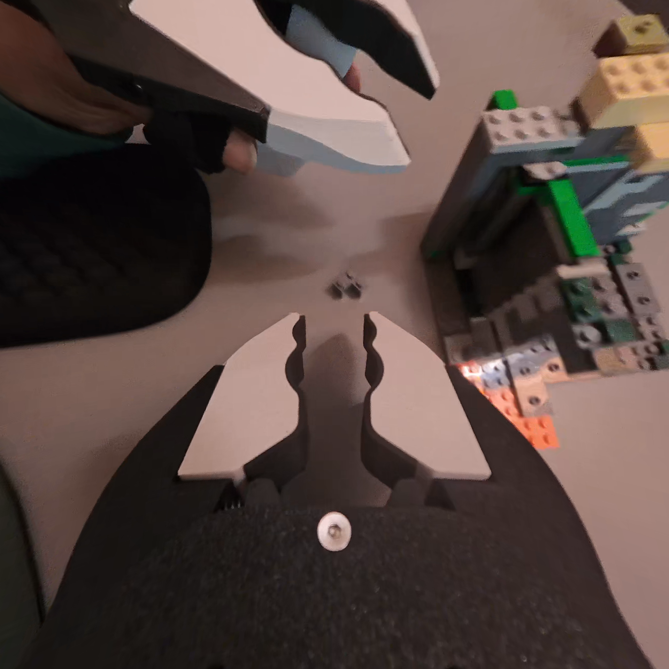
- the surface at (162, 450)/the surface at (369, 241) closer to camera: The surface at (162, 450).
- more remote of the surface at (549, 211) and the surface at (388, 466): The surface at (549, 211).
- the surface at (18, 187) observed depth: 17 cm.
